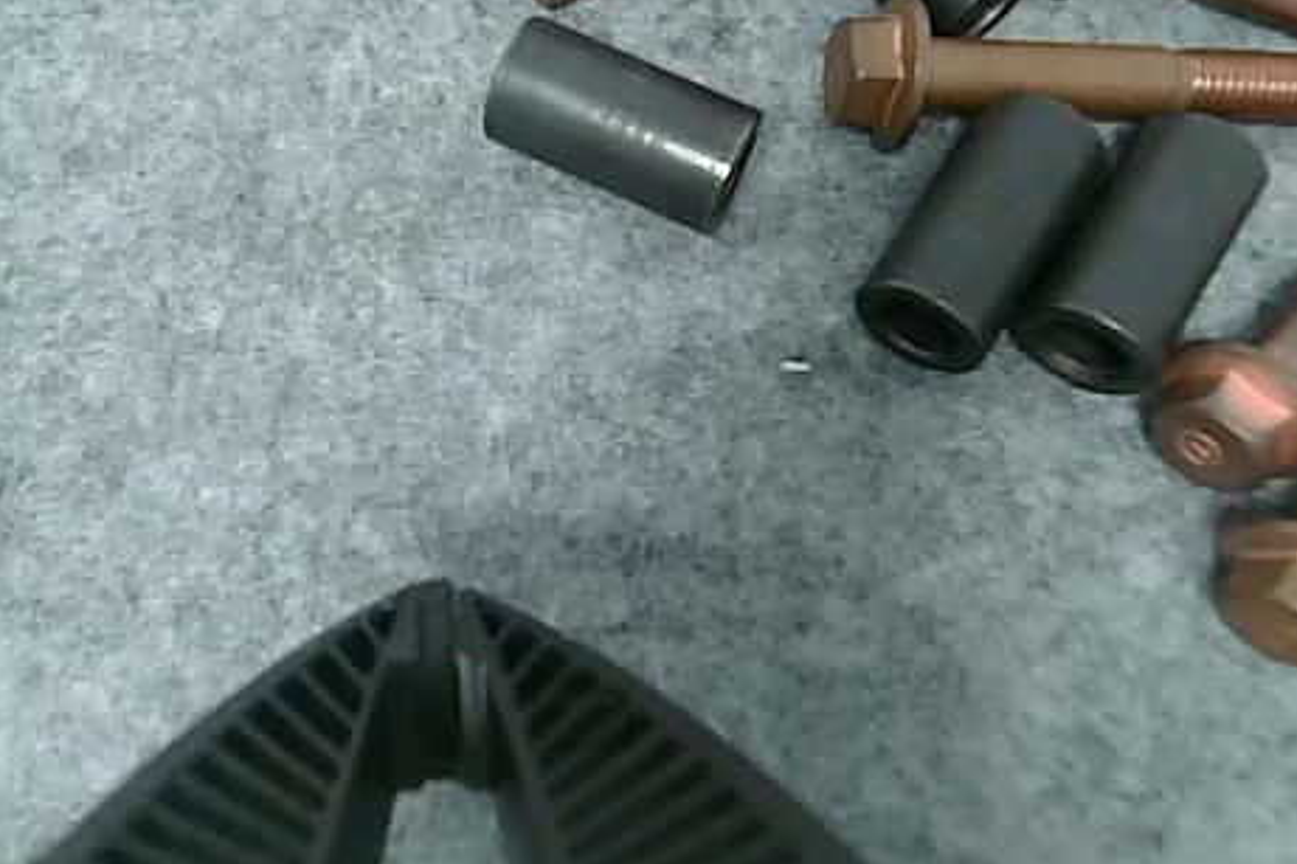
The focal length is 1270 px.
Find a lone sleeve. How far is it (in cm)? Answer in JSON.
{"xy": [623, 125], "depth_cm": 16.4}
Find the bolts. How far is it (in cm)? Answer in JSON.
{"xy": [1095, 77], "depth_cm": 17.0}
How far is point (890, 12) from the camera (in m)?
0.169
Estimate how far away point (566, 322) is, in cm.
17.2
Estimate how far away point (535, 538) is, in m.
0.162
